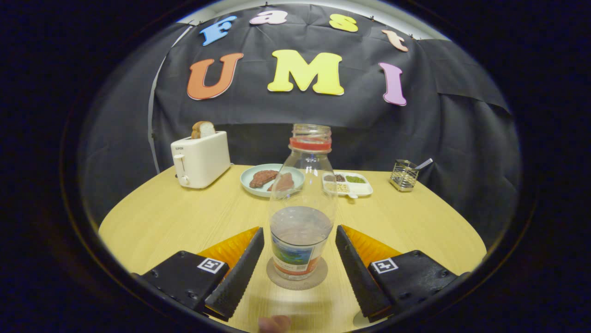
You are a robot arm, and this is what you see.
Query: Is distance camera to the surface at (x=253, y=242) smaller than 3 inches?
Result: no
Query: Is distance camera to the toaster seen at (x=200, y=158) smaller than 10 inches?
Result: no
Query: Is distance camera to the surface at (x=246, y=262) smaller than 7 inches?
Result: yes
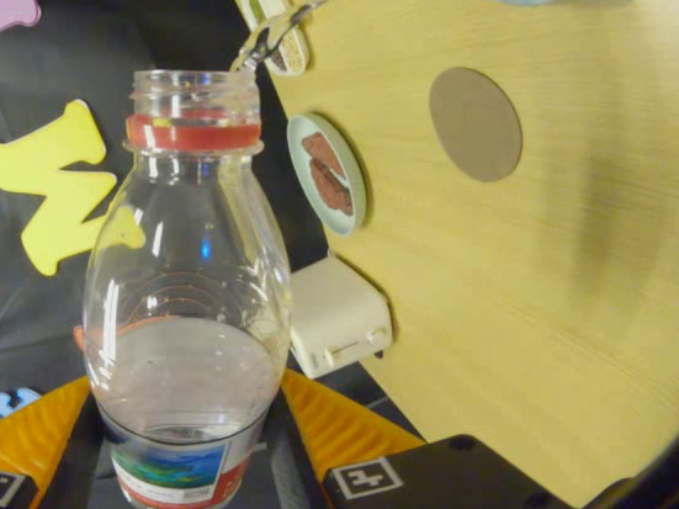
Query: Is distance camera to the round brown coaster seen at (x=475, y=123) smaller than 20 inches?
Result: yes
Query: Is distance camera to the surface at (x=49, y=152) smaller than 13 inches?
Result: no
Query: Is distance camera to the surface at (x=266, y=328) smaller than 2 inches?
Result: no
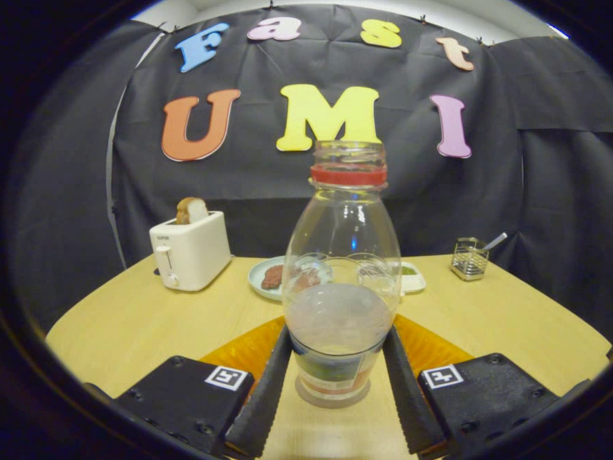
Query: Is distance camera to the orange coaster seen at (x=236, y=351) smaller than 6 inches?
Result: yes
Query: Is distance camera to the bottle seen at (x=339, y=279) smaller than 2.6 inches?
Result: no
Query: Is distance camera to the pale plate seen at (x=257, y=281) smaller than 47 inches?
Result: yes
